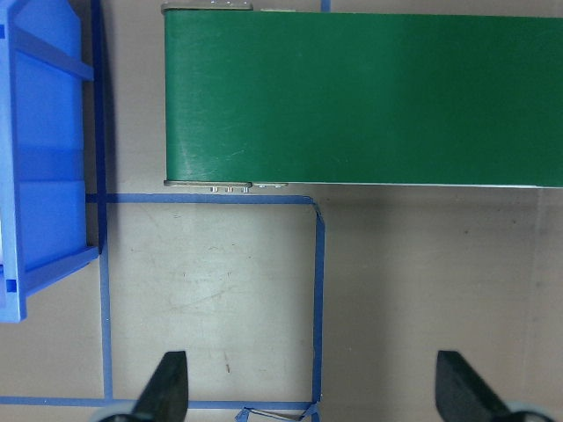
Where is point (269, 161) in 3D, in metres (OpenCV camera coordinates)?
(-0.013, -0.047, 0.372)

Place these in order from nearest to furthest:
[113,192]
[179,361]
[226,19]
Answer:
1. [179,361]
2. [226,19]
3. [113,192]

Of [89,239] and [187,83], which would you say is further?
[89,239]

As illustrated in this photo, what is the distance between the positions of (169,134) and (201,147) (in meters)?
0.031

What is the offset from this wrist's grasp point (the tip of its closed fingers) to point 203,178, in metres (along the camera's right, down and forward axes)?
(-0.086, -0.089, 0.212)

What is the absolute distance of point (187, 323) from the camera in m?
0.461

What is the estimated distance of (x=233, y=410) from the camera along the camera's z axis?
1.546 ft

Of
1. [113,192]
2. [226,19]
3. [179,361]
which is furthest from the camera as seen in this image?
[113,192]

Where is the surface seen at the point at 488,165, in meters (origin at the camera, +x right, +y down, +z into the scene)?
(0.187, -0.043, 0.372)

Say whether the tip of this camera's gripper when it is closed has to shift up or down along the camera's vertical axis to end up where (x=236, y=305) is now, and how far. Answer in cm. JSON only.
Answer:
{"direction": "down", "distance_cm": 4.7}

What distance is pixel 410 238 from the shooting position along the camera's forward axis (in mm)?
450

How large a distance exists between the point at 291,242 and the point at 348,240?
0.063 m

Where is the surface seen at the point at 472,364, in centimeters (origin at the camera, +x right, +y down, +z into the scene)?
(21.6, 17.4, 46.6)

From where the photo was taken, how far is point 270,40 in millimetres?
362

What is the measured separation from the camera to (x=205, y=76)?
0.365m

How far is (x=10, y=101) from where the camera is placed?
30.1 cm

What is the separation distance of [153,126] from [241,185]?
137 mm

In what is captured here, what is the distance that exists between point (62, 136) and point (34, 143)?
0.051 meters

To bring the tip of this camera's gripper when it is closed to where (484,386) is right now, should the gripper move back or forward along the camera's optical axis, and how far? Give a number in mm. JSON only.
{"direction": "back", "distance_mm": 41}

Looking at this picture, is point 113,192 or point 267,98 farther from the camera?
point 113,192

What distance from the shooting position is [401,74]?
366mm

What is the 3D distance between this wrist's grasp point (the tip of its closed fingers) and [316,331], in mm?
312

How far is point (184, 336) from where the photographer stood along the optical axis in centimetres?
46.3

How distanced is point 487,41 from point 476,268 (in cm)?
23.5

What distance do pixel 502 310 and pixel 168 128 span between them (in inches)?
16.05

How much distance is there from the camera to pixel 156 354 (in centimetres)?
46.5
